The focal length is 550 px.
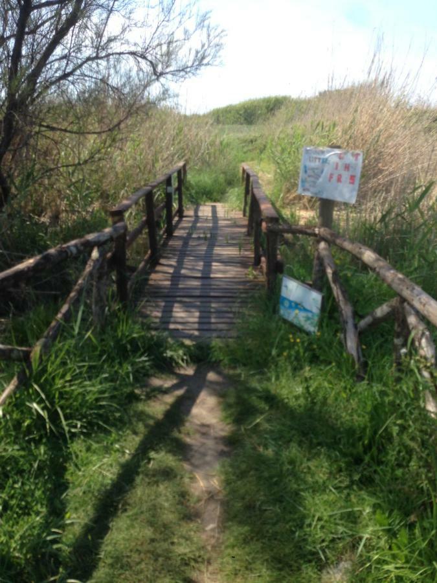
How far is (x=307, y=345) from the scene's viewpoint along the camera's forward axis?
3711 mm

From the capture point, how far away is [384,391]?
9.52 feet

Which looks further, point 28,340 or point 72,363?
point 28,340

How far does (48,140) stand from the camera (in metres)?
5.99

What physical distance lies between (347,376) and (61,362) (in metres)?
1.67

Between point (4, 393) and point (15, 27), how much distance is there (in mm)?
3711

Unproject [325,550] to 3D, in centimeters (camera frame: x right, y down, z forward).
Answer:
(43, 105, 221)

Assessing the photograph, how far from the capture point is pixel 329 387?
3.24 m

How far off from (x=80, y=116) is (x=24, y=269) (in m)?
3.37

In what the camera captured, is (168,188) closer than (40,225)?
No

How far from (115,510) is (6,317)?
2.76m

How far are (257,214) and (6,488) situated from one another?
13.9 ft

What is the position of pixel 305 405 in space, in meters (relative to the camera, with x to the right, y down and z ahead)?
(0.50, 0.65, 3.11)

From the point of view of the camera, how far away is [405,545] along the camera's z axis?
2.05 metres

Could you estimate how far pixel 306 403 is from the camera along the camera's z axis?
3.12 metres

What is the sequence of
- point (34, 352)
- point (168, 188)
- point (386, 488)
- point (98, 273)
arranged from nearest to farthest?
point (386, 488) → point (34, 352) → point (98, 273) → point (168, 188)

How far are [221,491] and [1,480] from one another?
3.37ft

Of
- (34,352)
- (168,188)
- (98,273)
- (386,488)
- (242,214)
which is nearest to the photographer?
(386,488)

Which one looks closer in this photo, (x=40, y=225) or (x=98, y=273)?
(x=98, y=273)

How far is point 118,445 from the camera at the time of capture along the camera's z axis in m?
2.92

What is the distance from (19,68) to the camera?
4.77 m

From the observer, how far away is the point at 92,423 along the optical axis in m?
3.06

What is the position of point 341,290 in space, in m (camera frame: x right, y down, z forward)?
(0.80, -0.01, 3.54)
